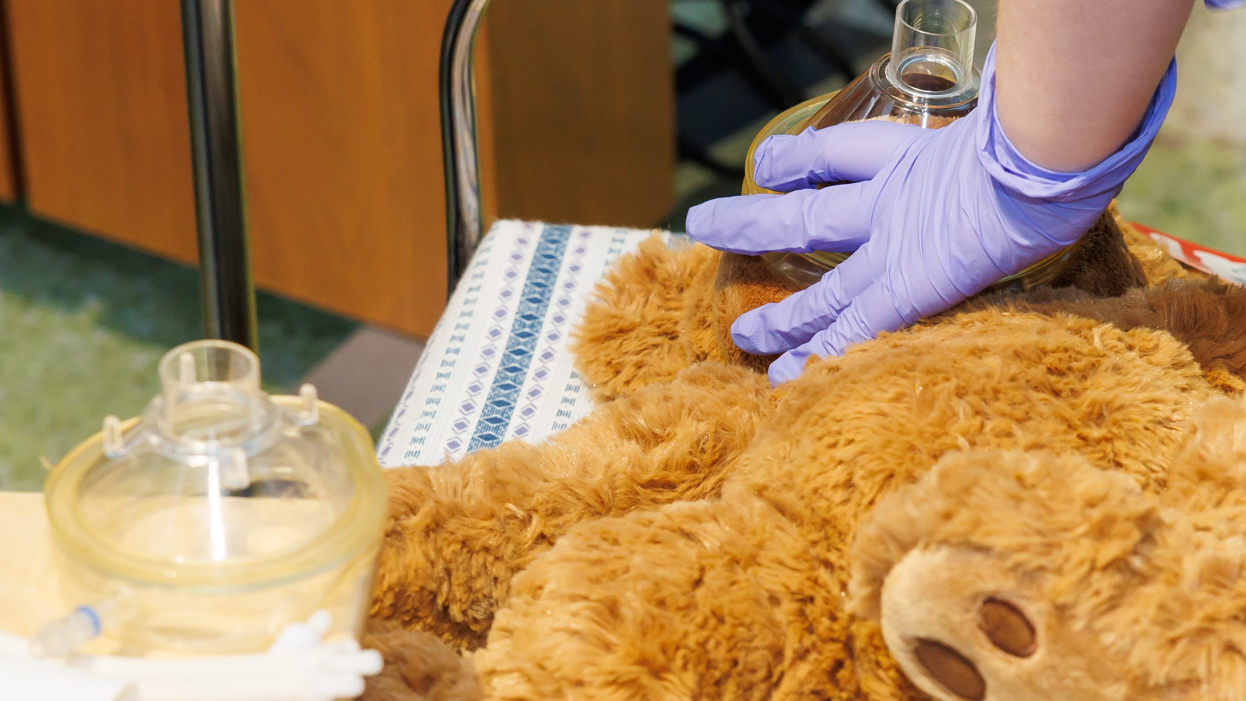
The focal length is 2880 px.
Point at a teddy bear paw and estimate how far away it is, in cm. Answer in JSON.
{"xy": [1047, 687], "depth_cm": 95.6}
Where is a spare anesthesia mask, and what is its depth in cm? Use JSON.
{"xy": [218, 510], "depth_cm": 92.2}
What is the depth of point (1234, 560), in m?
0.969
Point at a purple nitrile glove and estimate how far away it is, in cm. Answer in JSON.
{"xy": [905, 220], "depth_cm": 119.0}
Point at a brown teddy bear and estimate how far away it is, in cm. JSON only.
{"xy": [909, 602], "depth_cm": 97.0}
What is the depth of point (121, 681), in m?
0.889
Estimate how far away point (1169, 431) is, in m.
1.057
